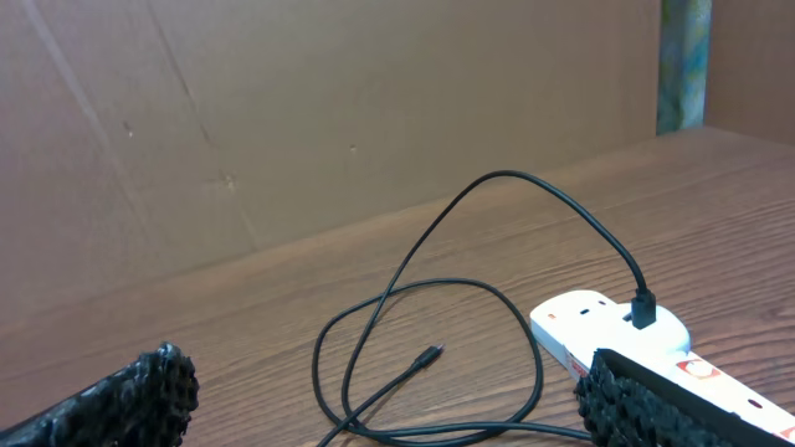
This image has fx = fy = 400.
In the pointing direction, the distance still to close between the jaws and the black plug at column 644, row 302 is 14.2 cm.
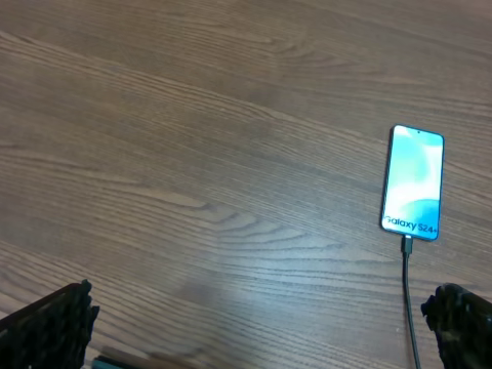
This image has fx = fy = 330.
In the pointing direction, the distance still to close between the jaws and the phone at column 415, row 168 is 35.4 cm.
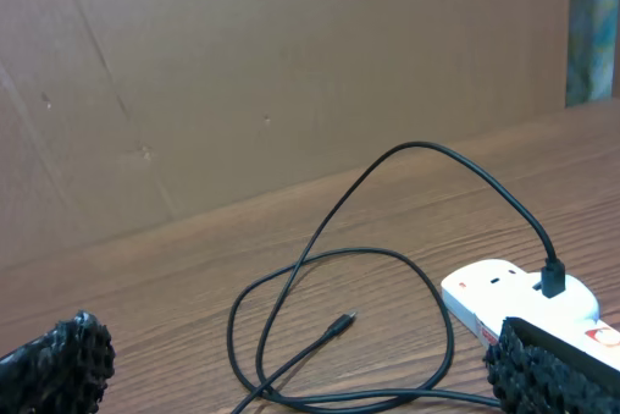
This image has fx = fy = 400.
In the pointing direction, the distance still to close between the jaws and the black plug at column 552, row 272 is 14.1 cm.
